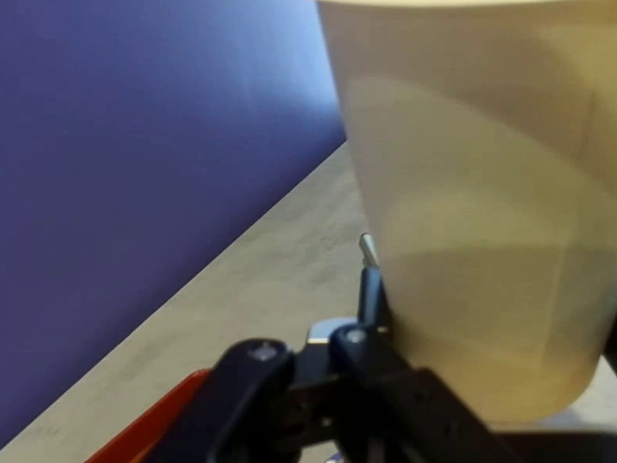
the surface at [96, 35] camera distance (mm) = 524
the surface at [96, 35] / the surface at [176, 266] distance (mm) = 218
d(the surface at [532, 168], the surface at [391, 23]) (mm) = 32
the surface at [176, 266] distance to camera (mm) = 585
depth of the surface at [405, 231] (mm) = 111
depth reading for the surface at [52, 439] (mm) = 411
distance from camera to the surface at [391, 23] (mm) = 81
